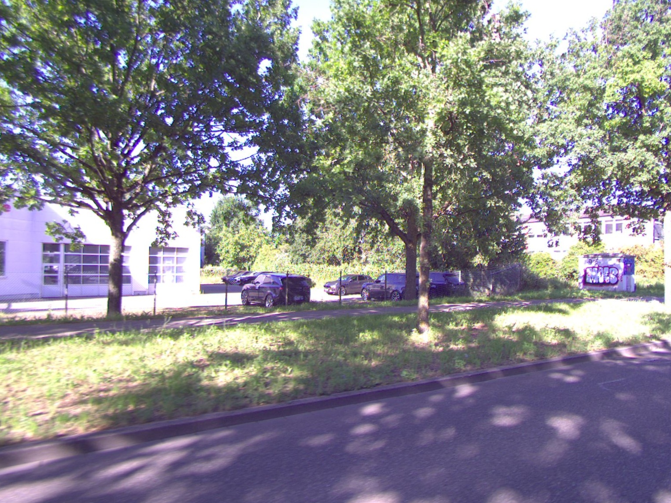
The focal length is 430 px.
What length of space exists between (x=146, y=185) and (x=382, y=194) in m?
9.04

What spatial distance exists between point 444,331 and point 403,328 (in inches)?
35.4

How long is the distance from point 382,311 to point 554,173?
37.1 ft

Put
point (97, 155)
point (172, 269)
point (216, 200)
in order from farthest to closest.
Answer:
point (216, 200) > point (172, 269) > point (97, 155)

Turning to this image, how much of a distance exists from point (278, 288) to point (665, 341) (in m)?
14.0

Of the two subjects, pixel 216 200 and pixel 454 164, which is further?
pixel 216 200

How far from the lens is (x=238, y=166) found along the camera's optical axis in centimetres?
1588

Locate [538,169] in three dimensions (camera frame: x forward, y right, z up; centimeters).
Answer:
(1890, 878, 341)

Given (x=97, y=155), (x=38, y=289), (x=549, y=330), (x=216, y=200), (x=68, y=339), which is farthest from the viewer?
(x=216, y=200)

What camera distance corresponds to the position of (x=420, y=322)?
9300 millimetres

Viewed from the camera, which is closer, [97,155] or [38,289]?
[97,155]

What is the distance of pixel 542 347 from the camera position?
25.1 feet

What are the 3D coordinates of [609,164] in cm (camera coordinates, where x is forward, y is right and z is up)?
(1371, 860, 261)

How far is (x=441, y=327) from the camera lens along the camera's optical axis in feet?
31.2

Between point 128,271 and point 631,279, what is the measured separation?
36945 mm

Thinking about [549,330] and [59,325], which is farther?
[59,325]

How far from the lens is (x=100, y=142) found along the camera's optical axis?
11.8 meters

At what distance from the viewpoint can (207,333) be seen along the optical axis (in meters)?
8.23

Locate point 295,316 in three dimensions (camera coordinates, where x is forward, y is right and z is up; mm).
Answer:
(11590, -1069, -1687)

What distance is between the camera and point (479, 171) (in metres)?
9.14

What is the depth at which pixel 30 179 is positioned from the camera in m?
12.6

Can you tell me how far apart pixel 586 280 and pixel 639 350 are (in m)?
24.8

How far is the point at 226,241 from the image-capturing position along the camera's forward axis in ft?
202
